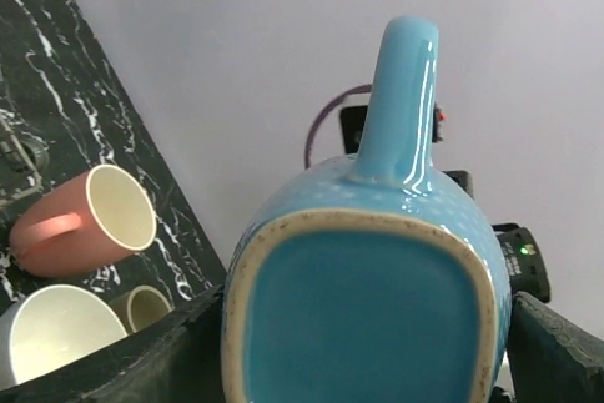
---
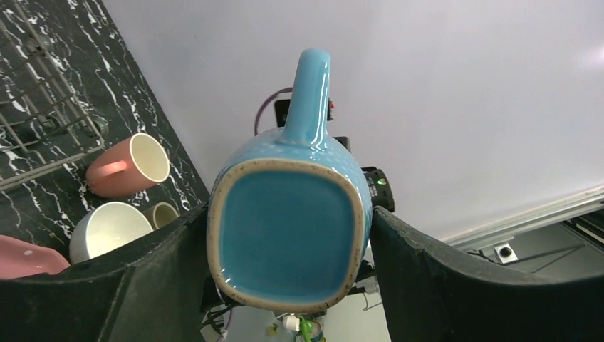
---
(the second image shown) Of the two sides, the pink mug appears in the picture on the left.
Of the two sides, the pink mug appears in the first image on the left.
